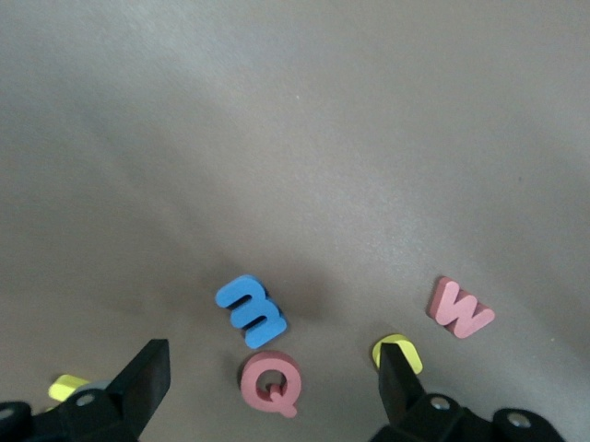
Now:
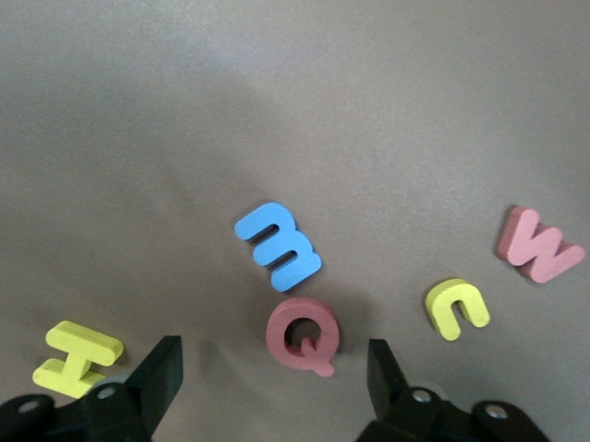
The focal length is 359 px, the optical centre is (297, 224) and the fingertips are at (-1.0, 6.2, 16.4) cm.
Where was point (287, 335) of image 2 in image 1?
[258, 384]
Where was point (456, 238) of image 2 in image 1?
[396, 302]
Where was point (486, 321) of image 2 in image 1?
[420, 369]
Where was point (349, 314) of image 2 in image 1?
[309, 365]
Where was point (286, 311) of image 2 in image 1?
[257, 364]
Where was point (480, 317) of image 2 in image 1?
[416, 366]
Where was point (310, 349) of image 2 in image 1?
[277, 395]
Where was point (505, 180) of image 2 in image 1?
[434, 256]
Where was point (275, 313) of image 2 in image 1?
[248, 366]
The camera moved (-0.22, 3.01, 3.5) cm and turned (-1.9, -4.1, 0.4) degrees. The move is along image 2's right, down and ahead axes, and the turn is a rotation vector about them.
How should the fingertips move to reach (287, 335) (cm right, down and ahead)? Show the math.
Same point in image 1: (258, 384)
Lens distortion: small
Corrected for the turn = (258, 384) rotated by (1.9, 4.1, -0.4) degrees = (285, 369)
Parallax in y = 369 - 335 = 34 px
Pixels from centre = 369 - 224 = 145 px
Depth = (focal length * move down - pixels from centre * move ahead) / parallax = (359 * 3.01 - 145 * 3.5) / 34 = (1080.59 - 507.5) / 34 = 573.09 / 34 = 16.9 cm
Right of the camera = (x - centre x) * depth / focal length = (287 - 297) * 16.9 / 359 = -0.5 cm
Down from the camera = (y - centre y) * depth / focal length = (335 - 224) * 16.9 / 359 = 5.2 cm
From the fingertips = (right, down, depth) - fingertips = (-0.5, 5.2, 16.9) - (-1.0, 6.2, 16.4) = (0.5, -1.0, 0.5) cm
Between the fingers? yes
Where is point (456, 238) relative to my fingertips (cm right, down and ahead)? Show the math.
Same point in image 1: (396, 302)
Lens distortion: small
Corrected for the turn = (396, 302) rotated by (1.9, 4.1, -0.4) degrees = (424, 290)
Parallax in y = 290 - 238 = 52 px
Pixels from centre = 290 - 224 = 66 px
Depth = (focal length * move down - pixels from centre * move ahead) / parallax = (359 * 3.01 - 66 * 3.5) / 52 = (1080.59 - 231) / 52 = 849.59 / 52 = 16.3 cm
Right of the camera = (x - centre x) * depth / focal length = (456 - 297) * 16.3 / 359 = 7.2 cm
Down from the camera = (y - centre y) * depth / focal length = (238 - 224) * 16.3 / 359 = 0.6 cm
From the fingertips = (right, down, depth) - fingertips = (7.2, 0.6, 16.3) - (-1.0, 6.2, 16.4) = (8.2, -5.6, -0.1) cm
Between the fingers? no
